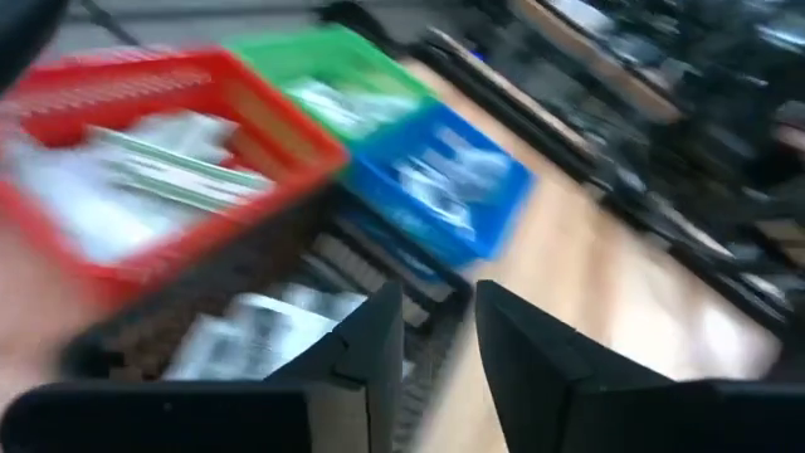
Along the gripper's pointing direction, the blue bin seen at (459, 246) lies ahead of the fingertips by 137mm.
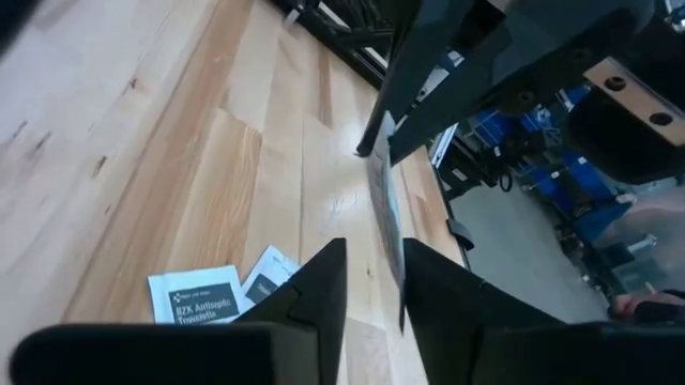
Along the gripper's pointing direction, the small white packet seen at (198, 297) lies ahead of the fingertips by 61mm.
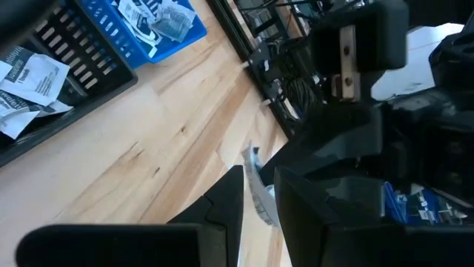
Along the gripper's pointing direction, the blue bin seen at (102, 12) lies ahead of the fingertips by 140mm.
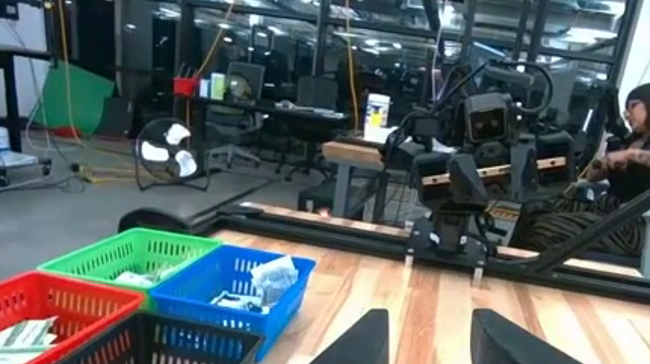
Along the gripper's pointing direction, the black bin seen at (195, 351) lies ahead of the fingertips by 243mm.
